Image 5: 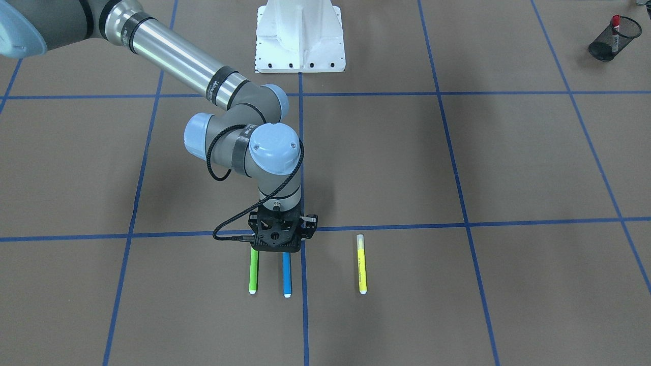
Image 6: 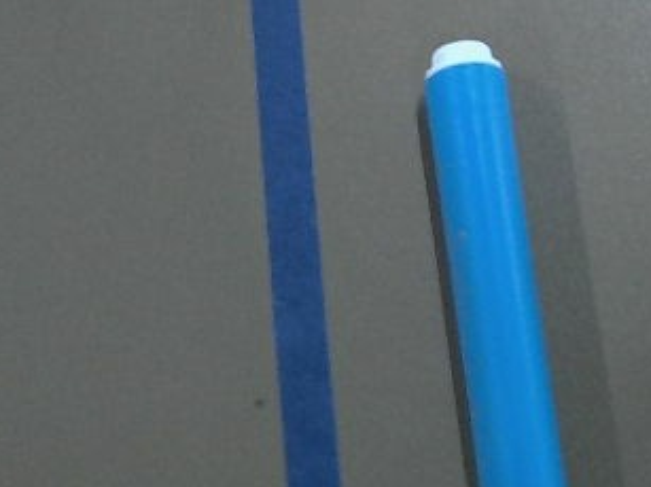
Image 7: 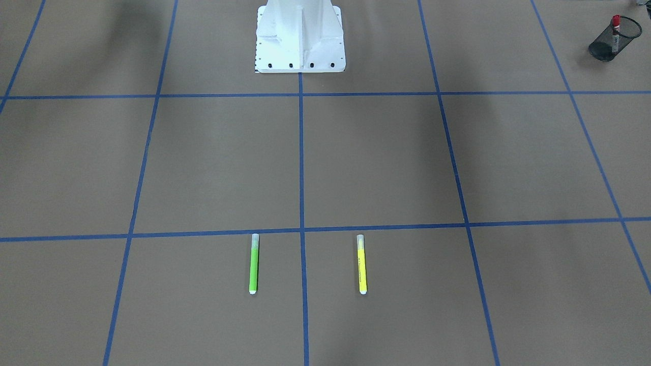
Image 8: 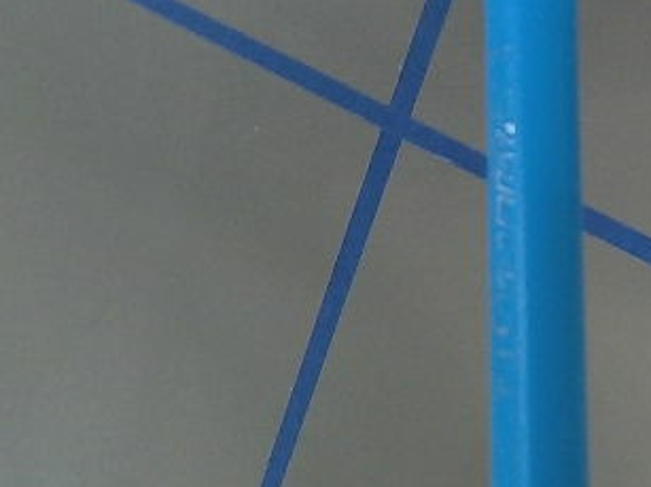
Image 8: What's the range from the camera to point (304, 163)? 43.0 centimetres
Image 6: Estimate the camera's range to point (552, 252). 18.8 centimetres
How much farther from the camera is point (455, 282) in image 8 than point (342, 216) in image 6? 21.7 centimetres
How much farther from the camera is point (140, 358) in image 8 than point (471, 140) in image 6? 33.7 centimetres
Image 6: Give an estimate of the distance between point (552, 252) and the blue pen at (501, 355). 2.7 centimetres
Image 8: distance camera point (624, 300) 37.8 centimetres
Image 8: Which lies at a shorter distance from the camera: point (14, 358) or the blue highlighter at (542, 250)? The blue highlighter at (542, 250)
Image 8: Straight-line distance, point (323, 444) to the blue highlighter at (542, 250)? 34.3 centimetres
